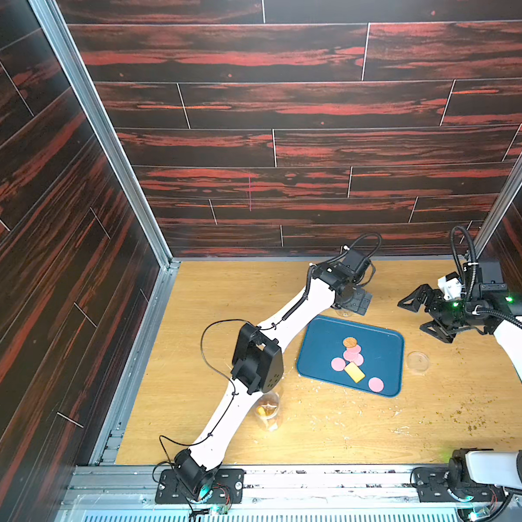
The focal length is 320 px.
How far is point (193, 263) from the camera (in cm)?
121.5
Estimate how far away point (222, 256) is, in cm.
125.3
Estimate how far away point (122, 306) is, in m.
0.978
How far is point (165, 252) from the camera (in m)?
1.202
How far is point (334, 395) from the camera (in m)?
0.895
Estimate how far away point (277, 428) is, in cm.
83.4
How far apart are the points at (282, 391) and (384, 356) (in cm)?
32.4
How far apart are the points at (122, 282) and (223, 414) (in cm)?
58.1
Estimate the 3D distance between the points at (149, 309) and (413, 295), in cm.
89.8
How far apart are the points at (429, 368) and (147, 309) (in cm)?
96.3
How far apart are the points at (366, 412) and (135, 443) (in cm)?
60.9
